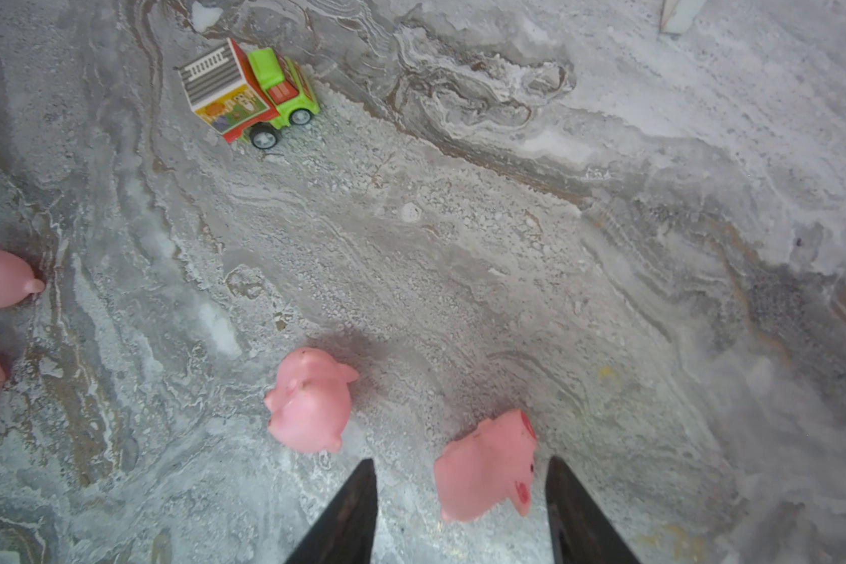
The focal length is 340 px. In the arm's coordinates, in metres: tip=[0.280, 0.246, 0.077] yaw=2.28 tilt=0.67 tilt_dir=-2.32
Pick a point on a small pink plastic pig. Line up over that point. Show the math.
Small pink plastic pig: at (484, 464)
Spot straight below the gripper: (467, 445)
Error right in the image ≈ 0.006 m
Error up in the image ≈ -0.007 m
Image right, in the arm's axes = (cos(yaw), sin(yaw)) = (cos(2.28), sin(2.28)) = (-0.651, 0.759)
Image up, in the arm's axes = (-sin(yaw), cos(yaw)) = (-0.759, -0.651)
Move = error right × image right + error up × image up = 0.006 × (-0.651, 0.759) + (-0.007) × (-0.759, -0.651) = (0.001, 0.009) m
Target = tip + move = (0.280, 0.246) + (0.001, 0.009) = (0.281, 0.255) m
Distance to move = √(0.001² + 0.009²) = 0.009 m
Already lined up (within 0.02 m)? 0.009 < 0.02, so yes
